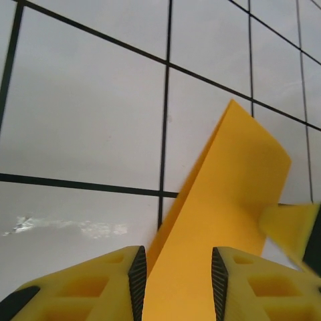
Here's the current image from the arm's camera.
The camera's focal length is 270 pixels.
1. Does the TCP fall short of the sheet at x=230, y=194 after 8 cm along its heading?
Yes.
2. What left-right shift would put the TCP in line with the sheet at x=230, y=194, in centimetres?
4.3 cm right.
